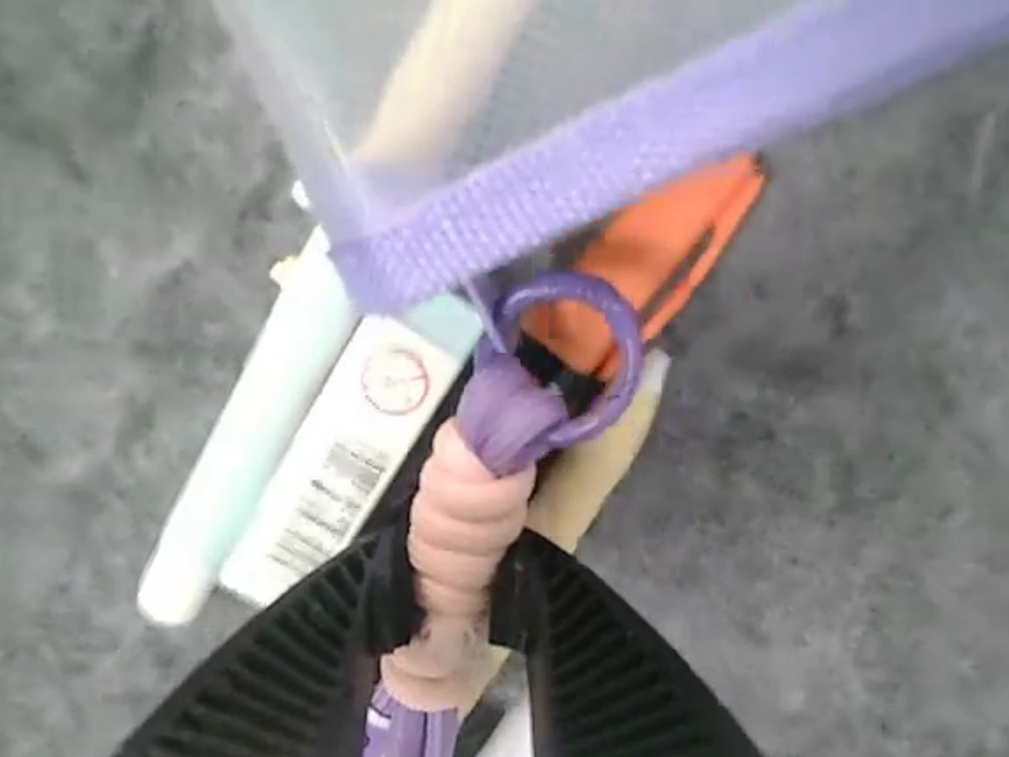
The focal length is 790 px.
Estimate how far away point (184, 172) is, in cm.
12.7
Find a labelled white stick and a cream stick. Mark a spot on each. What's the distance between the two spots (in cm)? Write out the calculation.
Labelled white stick: pixel (360, 466), depth ≈ 12.6 cm
Cream stick: pixel (441, 73), depth ≈ 12.0 cm
Offset across the image ≈ 6.1 cm
Depth offset = 12.6 - 12.0 = 0.6 cm
Straight-line distance = sqrt(offset across the image^2 + depth offset^2) = sqrt(6.1^2 + 0.6^2) = 6.1 cm
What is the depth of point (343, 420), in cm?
12.4
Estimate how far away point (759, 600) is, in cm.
14.9
